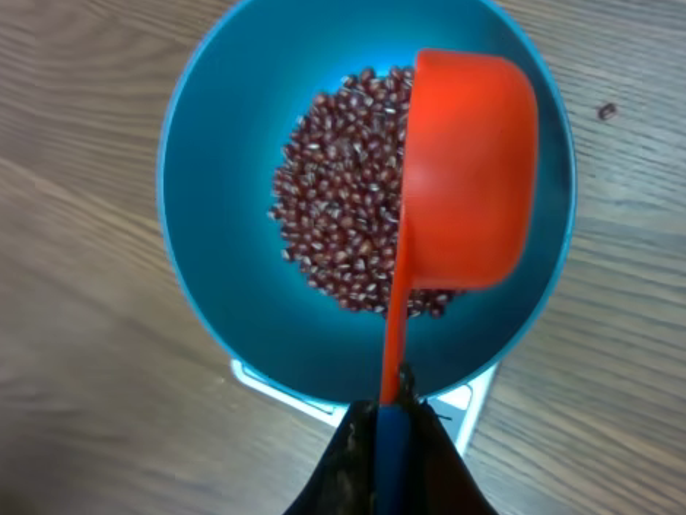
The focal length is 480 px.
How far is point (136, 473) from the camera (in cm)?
35.2
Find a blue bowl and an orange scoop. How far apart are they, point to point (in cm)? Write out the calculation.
Blue bowl: at (294, 38), depth ~ 20.3 cm
Orange scoop: at (472, 129), depth ~ 10.0 cm
Offset in the image plane ~ 9.1 cm
Depth offset = 20.3 - 10.0 = 10.3 cm
Total distance = sqrt(offset in the image plane**2 + depth offset**2) = sqrt(9.1**2 + 10.3**2) = 13.7 cm
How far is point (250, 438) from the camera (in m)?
0.321
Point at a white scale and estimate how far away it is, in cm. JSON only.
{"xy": [459, 403], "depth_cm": 25.6}
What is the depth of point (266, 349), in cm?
20.5
